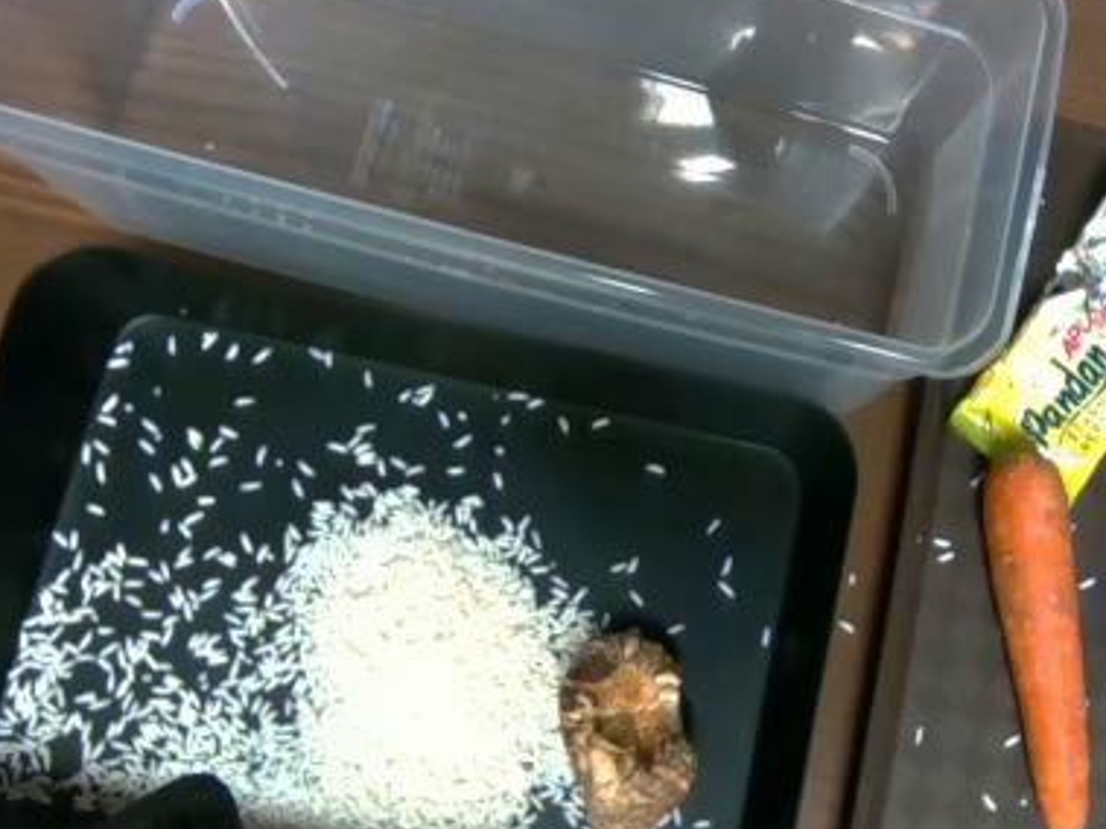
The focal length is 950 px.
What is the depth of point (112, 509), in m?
0.32
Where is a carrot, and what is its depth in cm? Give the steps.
Position in the image: (1025, 500)
Edges: (1010, 655), (1079, 647)
Apparent span = √((1079 − 1010)² + (655 − 647)²) = 69 px
True span ≈ 2.3 cm
Depth = focal length × true span / apparent span = 950 × 2.3 / 69 = 31.7 cm
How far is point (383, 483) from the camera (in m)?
0.33
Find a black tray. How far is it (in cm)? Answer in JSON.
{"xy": [754, 453], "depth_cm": 34.3}
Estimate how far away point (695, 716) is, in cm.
32.6
